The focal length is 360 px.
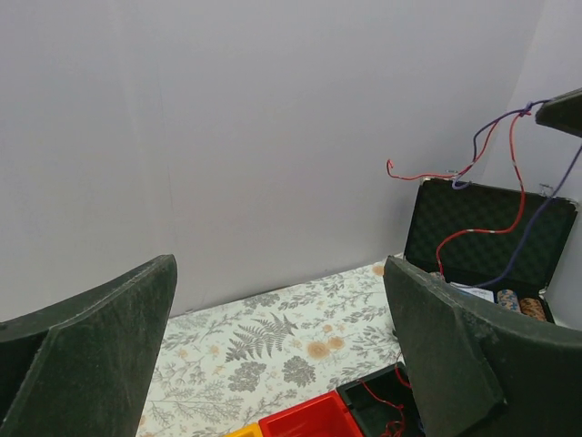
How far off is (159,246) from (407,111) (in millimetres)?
546

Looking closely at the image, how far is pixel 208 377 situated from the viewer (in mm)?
616

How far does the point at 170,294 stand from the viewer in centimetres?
14.3

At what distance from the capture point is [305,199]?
2.353 feet

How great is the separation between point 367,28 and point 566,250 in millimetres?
611

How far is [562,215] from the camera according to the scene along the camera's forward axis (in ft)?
2.296

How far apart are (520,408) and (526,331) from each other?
0.048 feet

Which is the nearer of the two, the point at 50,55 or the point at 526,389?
the point at 526,389

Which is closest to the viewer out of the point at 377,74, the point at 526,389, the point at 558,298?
the point at 526,389

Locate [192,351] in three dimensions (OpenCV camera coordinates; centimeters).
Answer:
(-17.0, 24.1, 65.9)

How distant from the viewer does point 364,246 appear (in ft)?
2.835

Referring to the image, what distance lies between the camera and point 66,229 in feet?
1.820

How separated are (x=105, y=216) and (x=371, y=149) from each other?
0.509 m

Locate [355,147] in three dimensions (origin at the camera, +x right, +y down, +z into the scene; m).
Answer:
(0.141, -0.146, 0.705)

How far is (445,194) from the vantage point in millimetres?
760

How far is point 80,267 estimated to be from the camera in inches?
23.44

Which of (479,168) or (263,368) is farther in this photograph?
(479,168)
